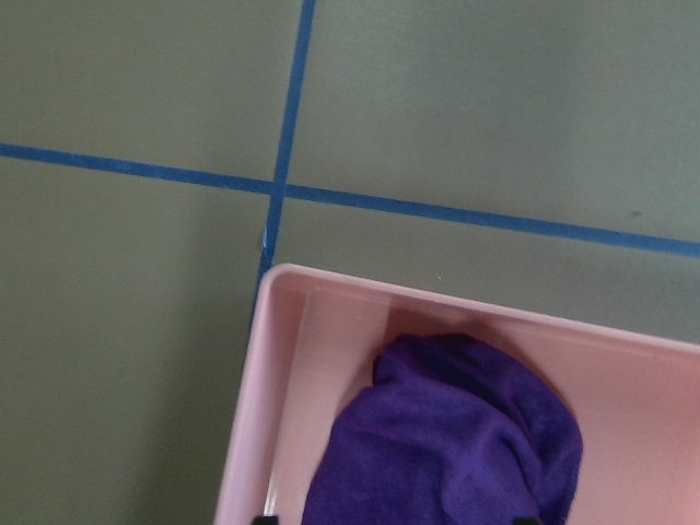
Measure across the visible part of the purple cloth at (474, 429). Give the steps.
True span ≈ 16.3 cm
Edges: (331, 429), (579, 429)
Span in the image = 579 − 331 = 248 px
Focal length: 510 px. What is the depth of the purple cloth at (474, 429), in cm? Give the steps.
Depth = focal length × true span / span in the image = 510 × 16.3 / 248 = 33.5 cm
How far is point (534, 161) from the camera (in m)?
0.37
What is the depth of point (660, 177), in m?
0.37
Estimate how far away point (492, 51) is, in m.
0.38
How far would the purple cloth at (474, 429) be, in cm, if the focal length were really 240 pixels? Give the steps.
Depth = focal length × true span / span in the image = 240 × 16.3 / 248 = 15.8 cm
